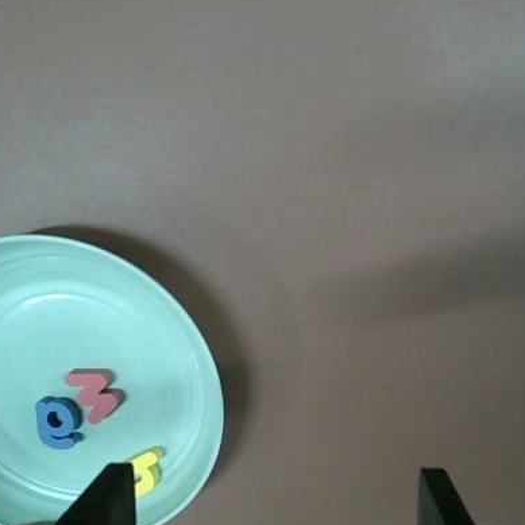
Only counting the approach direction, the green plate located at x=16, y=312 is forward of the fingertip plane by 6 in.
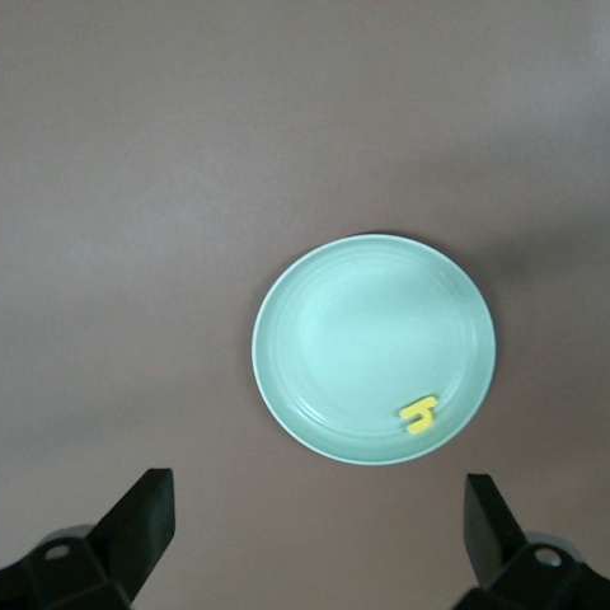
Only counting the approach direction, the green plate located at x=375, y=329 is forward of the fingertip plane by 10 in.
